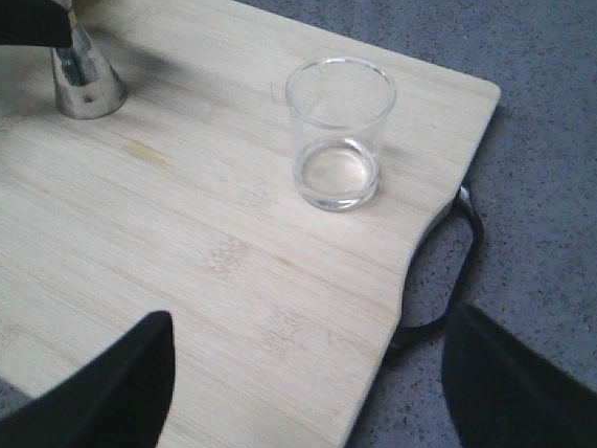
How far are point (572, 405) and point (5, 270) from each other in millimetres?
238

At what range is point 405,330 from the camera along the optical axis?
22.5 cm

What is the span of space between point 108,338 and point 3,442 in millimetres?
157

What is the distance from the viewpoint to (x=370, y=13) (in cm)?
39.5

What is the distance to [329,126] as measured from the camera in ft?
0.71

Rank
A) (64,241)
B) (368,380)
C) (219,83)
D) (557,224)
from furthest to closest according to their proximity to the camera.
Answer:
1. (219,83)
2. (557,224)
3. (64,241)
4. (368,380)

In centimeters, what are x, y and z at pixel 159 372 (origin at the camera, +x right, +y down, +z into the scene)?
(-2.7, 2.9, 10.4)

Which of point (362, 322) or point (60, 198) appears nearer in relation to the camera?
point (362, 322)

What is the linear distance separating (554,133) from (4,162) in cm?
32.0

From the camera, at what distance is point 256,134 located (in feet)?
0.96

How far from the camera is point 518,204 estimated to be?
283mm

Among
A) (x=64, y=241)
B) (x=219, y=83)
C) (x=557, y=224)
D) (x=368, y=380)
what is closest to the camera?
(x=368, y=380)

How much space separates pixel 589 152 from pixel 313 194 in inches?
7.01

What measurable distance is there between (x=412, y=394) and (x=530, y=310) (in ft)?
0.24

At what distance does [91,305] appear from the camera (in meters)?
0.23

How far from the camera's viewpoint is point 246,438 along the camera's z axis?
196mm

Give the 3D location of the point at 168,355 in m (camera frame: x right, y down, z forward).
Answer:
(-0.027, 0.027, 0.109)

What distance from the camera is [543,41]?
373 mm

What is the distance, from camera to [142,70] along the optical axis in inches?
12.79

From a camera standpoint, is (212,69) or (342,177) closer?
(342,177)

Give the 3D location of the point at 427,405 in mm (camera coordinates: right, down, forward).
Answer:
(55, 77, 220)

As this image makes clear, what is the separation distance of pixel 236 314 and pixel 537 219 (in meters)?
0.17

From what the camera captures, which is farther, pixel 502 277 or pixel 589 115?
pixel 589 115
